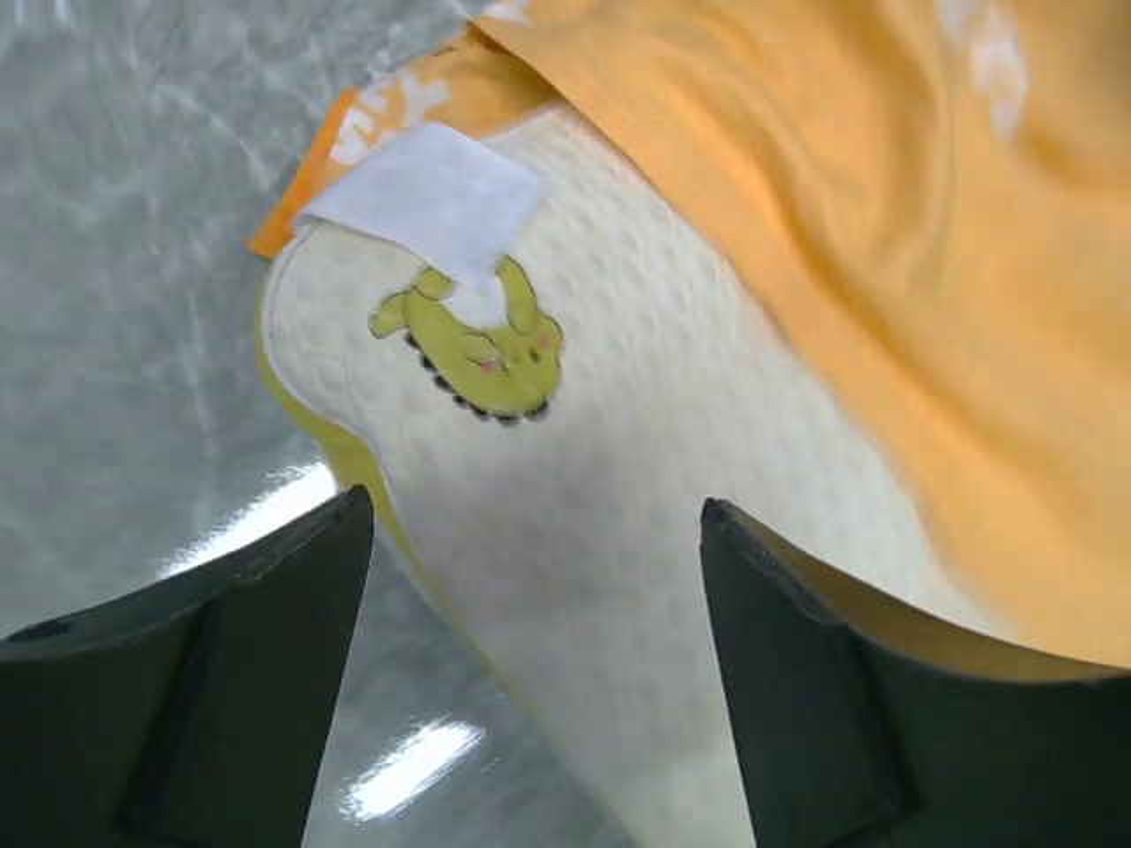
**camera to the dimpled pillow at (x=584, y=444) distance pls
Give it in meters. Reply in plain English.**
The dimpled pillow at (x=584, y=444) appears at a camera distance of 0.227 m.

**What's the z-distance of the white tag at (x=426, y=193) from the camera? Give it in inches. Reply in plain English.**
From the lens, the white tag at (x=426, y=193) is about 8.9 in away.

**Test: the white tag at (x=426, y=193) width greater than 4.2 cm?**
Yep.

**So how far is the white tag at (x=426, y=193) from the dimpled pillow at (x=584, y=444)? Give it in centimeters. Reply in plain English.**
The 3D distance between the white tag at (x=426, y=193) and the dimpled pillow at (x=584, y=444) comes to 9.7 cm.

